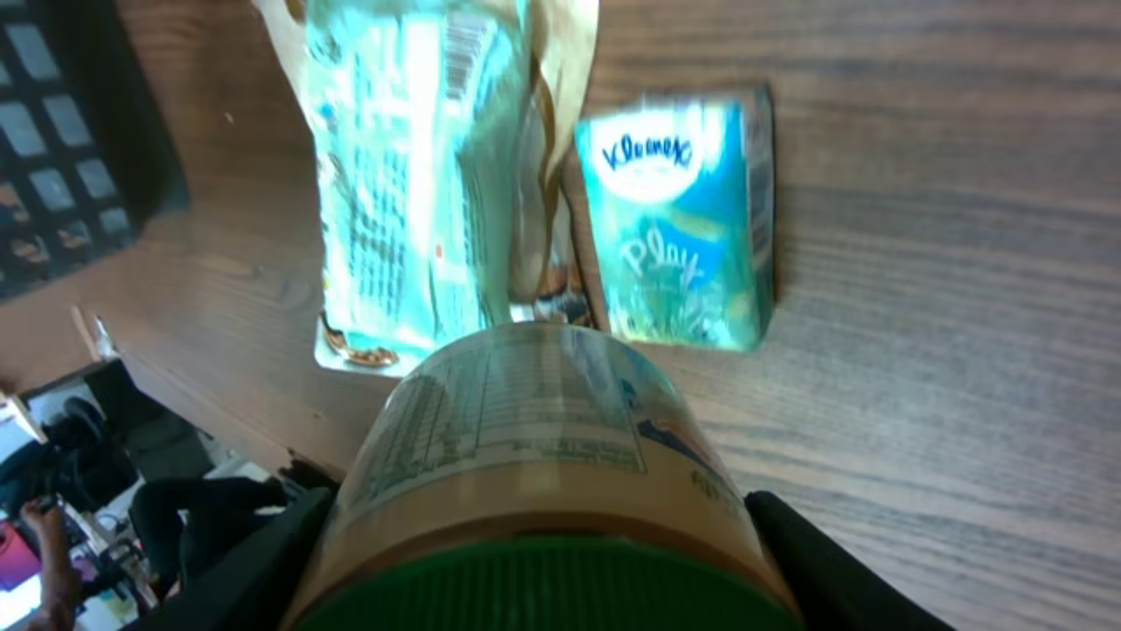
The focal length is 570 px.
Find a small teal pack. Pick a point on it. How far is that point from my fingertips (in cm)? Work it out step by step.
Where the fingertips would meet: at (554, 521), depth: about 9.5 cm
Small teal pack: at (675, 155), depth: about 15.6 cm
Forward = object depth - fingertip depth = 15.6 - 9.5 = 6.1 cm
Right of the fingertips: about 3.3 cm
Down from the fingertips: about -7.8 cm
Distance = sqrt(forward^2 + right^2 + down^2) = sqrt(6.1^2 + 3.3^2 + (-7.8)^2) = 10.4 cm
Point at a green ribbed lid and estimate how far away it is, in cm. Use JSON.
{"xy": [531, 581], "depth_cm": 5.9}
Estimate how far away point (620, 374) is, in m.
0.095
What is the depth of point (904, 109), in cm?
14.3
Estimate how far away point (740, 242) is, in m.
0.159
